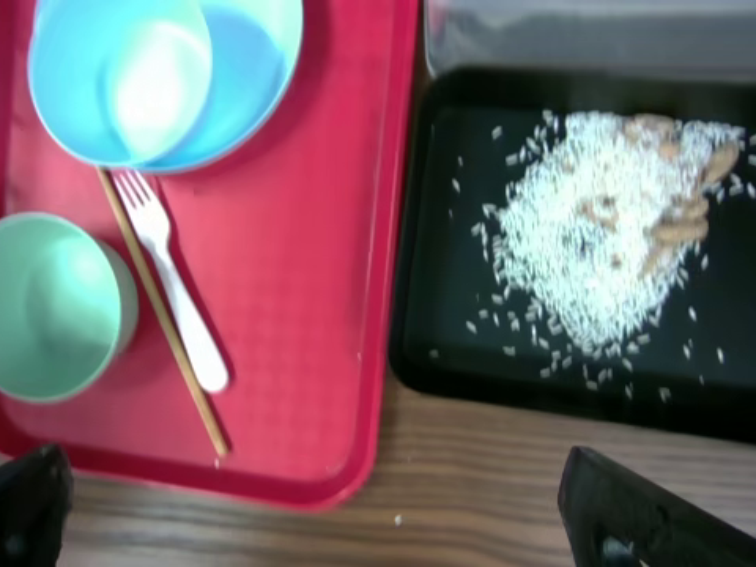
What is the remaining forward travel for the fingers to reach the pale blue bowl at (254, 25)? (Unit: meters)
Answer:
0.298 metres ahead.
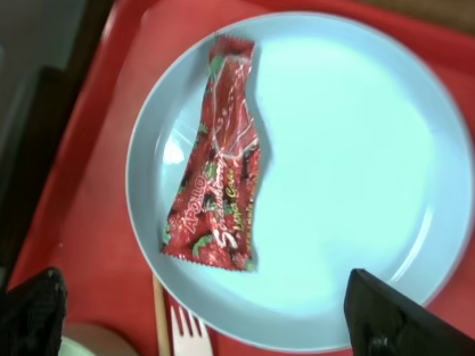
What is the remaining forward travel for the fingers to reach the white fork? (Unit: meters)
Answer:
0.087 metres ahead.
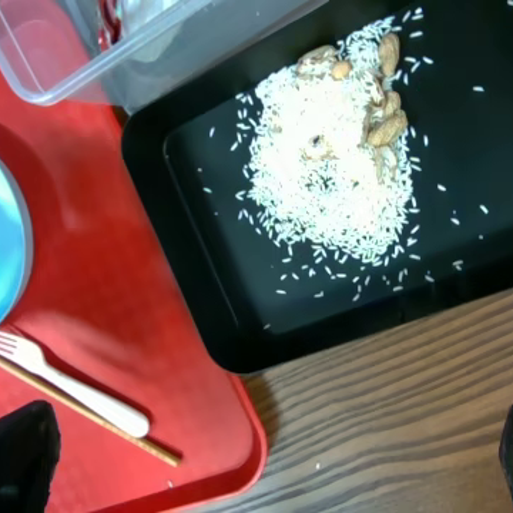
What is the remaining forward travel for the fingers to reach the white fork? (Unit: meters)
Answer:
0.254 metres ahead.
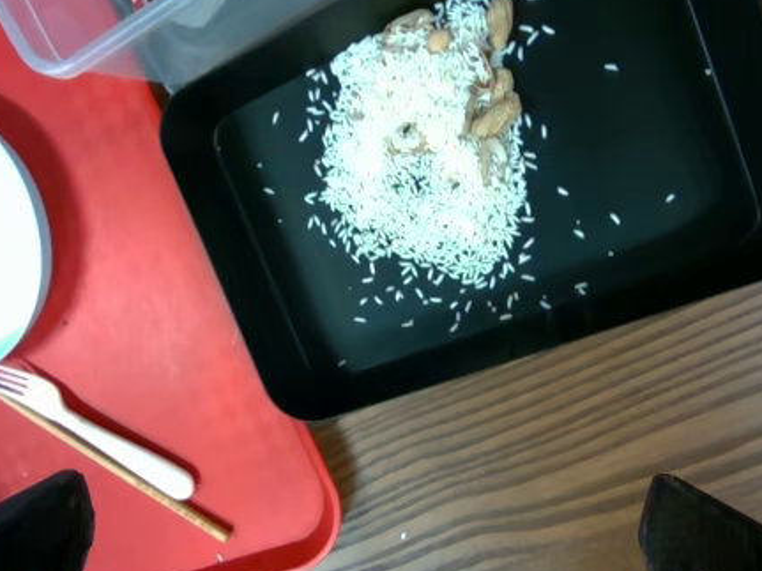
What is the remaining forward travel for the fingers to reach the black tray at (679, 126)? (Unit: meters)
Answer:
0.209 metres ahead.
